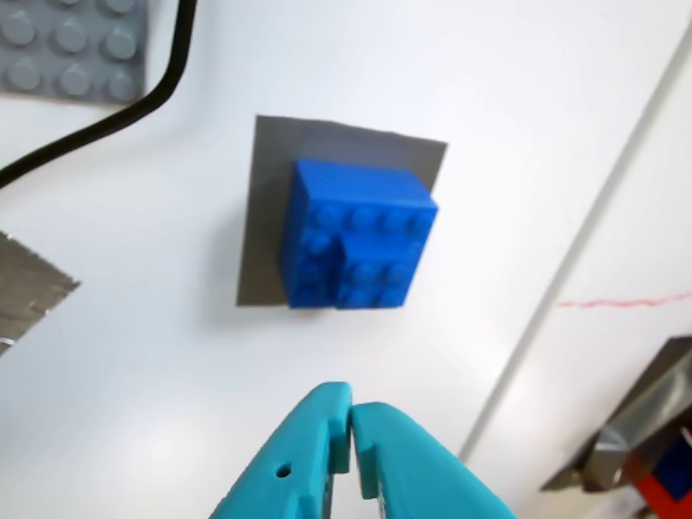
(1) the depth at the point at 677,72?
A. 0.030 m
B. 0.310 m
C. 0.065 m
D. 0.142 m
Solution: D.
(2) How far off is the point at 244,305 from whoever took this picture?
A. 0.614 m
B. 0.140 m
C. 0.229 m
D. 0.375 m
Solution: B.
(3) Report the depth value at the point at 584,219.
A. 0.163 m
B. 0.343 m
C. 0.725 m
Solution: A.
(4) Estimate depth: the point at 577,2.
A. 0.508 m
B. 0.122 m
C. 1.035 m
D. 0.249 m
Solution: B.
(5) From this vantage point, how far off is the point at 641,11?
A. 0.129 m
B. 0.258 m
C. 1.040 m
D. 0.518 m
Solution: A.
